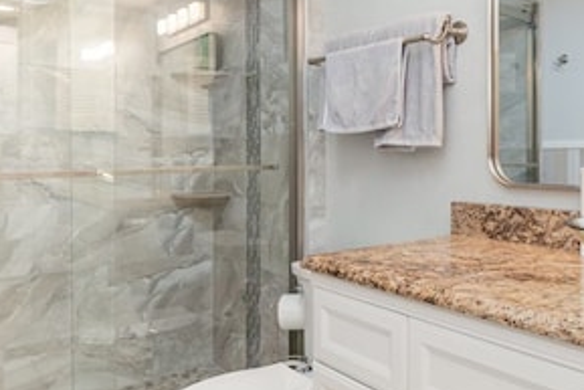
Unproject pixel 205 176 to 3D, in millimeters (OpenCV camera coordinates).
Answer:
(-329, -80, 2440)

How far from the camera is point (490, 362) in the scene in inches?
36.7

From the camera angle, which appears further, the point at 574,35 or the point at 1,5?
the point at 1,5

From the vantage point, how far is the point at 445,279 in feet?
3.60

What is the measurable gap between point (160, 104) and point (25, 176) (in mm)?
519

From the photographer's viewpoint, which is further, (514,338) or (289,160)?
(289,160)

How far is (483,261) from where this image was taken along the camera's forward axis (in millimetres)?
1278

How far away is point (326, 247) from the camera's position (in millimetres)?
2396

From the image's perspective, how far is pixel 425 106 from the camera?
171 cm

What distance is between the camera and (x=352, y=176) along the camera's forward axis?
2224 millimetres

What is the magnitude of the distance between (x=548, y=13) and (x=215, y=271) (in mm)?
1685

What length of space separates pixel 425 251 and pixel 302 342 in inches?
44.6

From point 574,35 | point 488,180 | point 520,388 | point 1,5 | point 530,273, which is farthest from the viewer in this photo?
point 1,5

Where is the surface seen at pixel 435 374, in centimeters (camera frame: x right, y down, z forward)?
(27, 33, 105)

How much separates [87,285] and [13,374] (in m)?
0.38

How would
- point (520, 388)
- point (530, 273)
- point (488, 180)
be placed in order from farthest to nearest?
point (488, 180) → point (530, 273) → point (520, 388)

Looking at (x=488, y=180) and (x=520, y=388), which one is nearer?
(x=520, y=388)

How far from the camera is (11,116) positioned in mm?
2214

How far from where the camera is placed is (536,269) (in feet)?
3.85

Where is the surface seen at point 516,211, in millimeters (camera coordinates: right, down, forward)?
(620, 46, 1513)

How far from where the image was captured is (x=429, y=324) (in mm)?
1057

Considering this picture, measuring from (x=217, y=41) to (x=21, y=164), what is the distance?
831 millimetres

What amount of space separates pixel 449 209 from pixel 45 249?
4.85 feet
